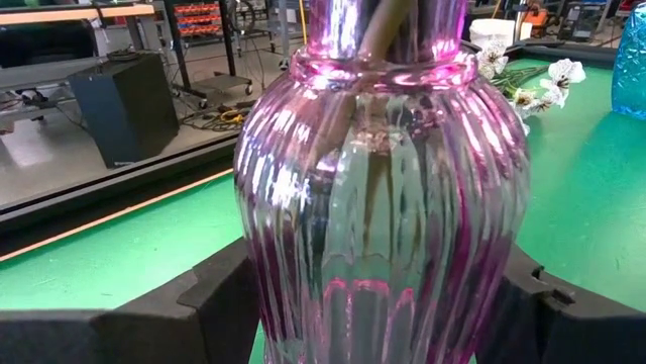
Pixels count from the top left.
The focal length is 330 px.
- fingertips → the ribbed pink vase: 0.058 m.
